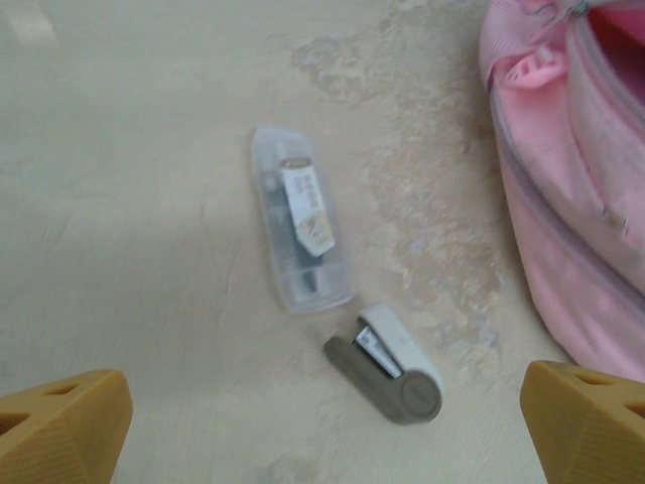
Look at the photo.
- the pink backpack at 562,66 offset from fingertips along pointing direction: 0.21 m
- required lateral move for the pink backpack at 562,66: Right
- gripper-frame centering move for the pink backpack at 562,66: Right: 0.15 m / up: 0.06 m
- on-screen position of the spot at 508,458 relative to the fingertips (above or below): Below
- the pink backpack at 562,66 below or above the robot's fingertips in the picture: Above
